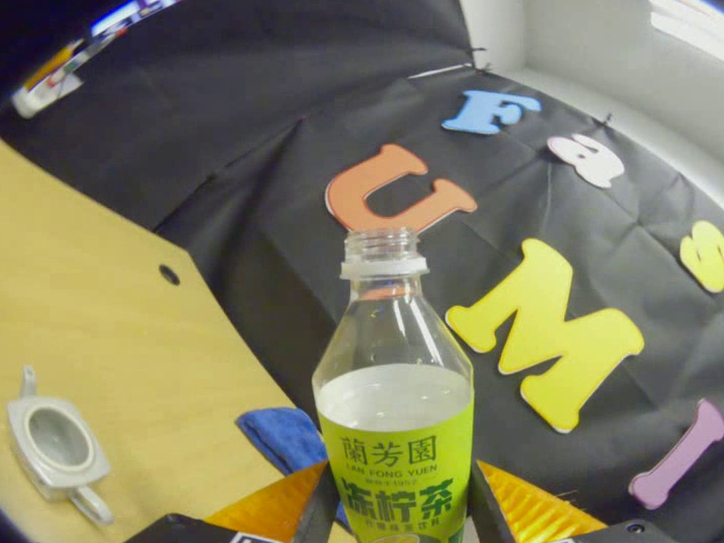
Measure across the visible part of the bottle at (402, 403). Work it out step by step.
Actual span ≈ 5.7 cm
Opposite edges: (316, 403), (472, 403)
Span in pixels = 472 - 316 = 156 px
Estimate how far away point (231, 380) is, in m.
0.454
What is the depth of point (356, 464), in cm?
10.9
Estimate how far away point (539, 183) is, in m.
0.763
